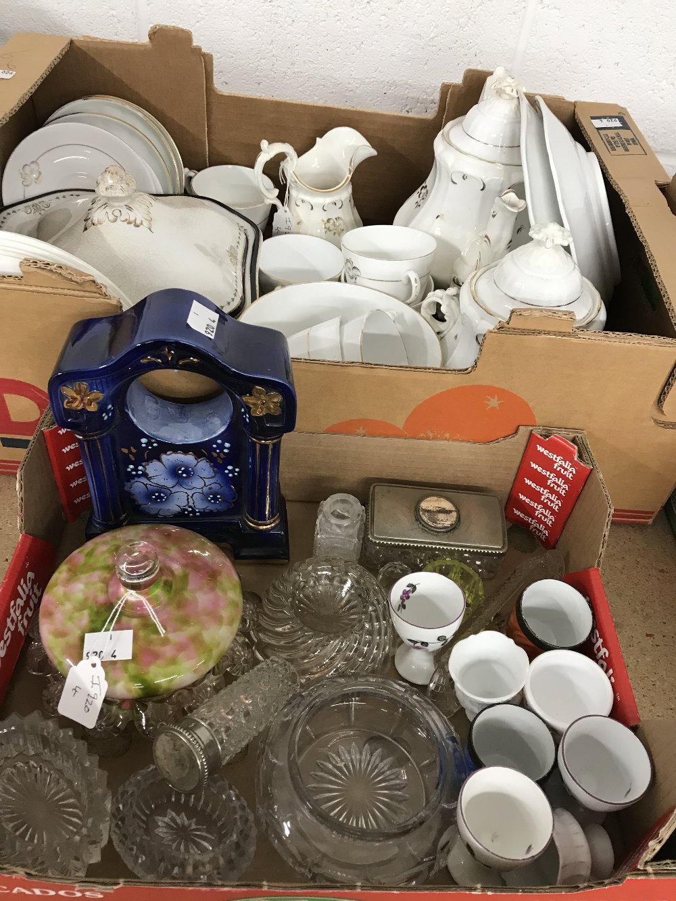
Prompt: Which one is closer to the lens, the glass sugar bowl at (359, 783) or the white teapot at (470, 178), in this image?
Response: the glass sugar bowl

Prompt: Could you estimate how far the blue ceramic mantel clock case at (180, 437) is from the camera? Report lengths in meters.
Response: 0.711 meters

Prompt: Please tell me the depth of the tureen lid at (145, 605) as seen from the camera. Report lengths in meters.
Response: 0.636 meters

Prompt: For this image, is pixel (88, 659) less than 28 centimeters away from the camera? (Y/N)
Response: N

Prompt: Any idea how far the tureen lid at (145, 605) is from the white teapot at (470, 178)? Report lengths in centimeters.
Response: 44.6 centimeters

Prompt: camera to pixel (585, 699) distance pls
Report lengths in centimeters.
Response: 67.4 centimeters

